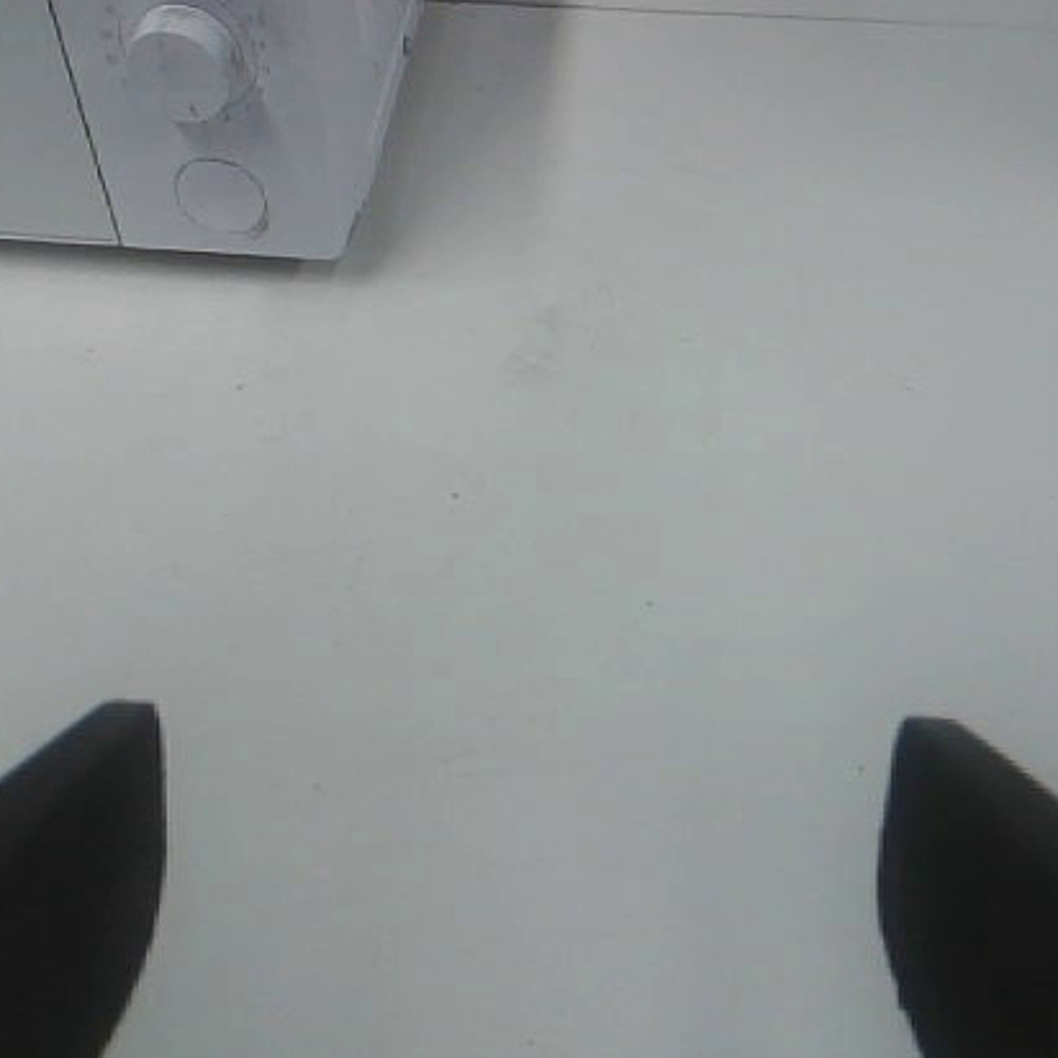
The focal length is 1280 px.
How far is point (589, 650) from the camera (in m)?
0.414
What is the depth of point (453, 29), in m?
0.667
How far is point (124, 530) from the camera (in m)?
0.447
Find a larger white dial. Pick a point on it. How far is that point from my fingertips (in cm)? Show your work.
Where the fingertips would meet: at (539, 800), depth ≈ 12.0 cm
Larger white dial: at (186, 62), depth ≈ 44.5 cm
Forward = object depth - fingertip depth = 44.5 - 12.0 = 32.5 cm
Right of the fingertips ≈ -12.1 cm
Down from the fingertips ≈ -17.1 cm
Straight-line distance = sqrt(forward^2 + right^2 + down^2) = sqrt(32.5^2 + (-12.1)^2 + (-17.1)^2) = 38.7 cm
